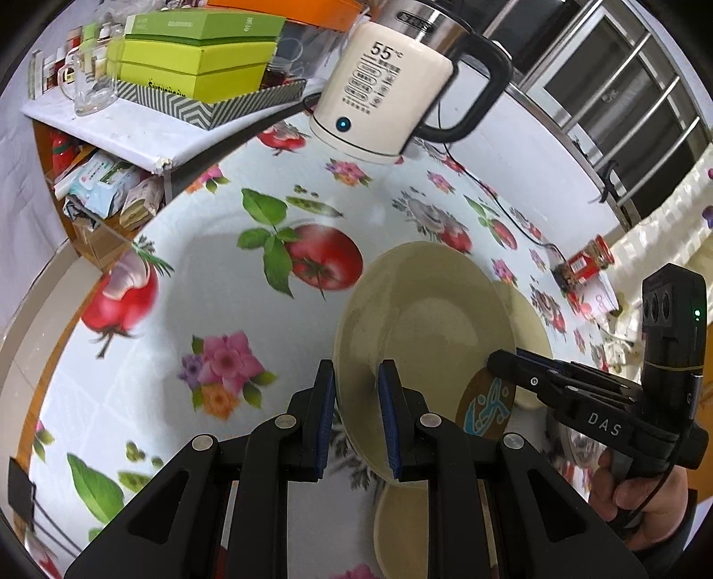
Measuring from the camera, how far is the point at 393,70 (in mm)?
223

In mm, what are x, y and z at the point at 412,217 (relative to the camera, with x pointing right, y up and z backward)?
(68, 95, -304)

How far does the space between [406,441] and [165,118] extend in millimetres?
413

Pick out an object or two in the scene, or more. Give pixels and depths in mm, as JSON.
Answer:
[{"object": "beige plate", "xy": [424, 321], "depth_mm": 161}, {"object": "red jar", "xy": [584, 267], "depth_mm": 386}]

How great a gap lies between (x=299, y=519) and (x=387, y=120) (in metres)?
0.391

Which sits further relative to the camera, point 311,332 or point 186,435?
point 311,332

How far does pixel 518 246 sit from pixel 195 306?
1.615ft

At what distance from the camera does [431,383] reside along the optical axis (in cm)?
15.2

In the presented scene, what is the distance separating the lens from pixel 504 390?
0.551 feet

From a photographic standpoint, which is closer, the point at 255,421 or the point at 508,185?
the point at 255,421

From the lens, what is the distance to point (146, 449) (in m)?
0.104

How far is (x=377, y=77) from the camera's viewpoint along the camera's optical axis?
234 millimetres

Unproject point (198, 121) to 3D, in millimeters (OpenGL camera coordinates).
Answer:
(-188, 214, -238)

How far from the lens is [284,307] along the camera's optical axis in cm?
18.5

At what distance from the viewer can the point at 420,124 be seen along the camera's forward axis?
30.8 centimetres

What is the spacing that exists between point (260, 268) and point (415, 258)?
0.363ft

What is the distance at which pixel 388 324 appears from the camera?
14.6 centimetres

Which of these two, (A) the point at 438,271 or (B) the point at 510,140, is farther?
(B) the point at 510,140
